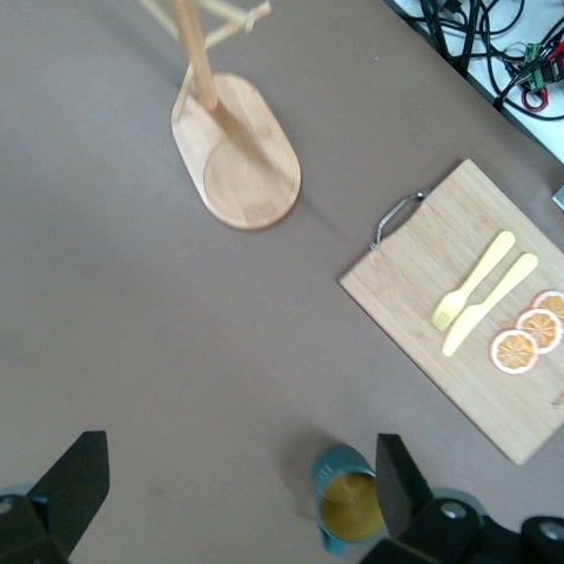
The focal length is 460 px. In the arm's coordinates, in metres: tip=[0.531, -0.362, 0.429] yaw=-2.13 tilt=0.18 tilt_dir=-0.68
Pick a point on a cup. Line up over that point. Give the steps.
Cup: at (349, 514)
Going straight down, the gripper lands at: (257, 363)
Offset right in the image ≈ 0.101 m
Offset up in the image ≈ -0.166 m
Image right, in the arm's axes = (cos(yaw), sin(yaw)) = (cos(-2.13), sin(-2.13)) = (-0.531, -0.848)
Image up, in the arm's axes = (-sin(yaw), cos(yaw)) = (0.848, -0.531)
Move = offset right * image right + offset up * image up = 0.101 * (-0.531, -0.848) + (-0.166) * (0.848, -0.531) = (-0.194, 0.002) m
Target = tip + move = (0.531, -0.362) + (-0.194, 0.002) = (0.337, -0.360) m
Length of the move = sqrt((-0.194)^2 + 0.002^2) = 0.194 m
Lined up already (within 0.02 m)? 0.194 >= 0.02, so no
